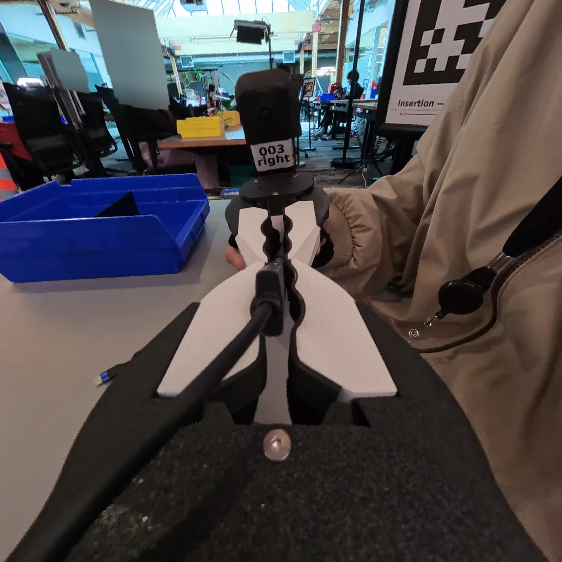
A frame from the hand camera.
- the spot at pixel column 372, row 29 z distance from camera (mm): 4834
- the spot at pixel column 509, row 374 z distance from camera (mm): 192
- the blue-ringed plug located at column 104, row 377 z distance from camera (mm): 231
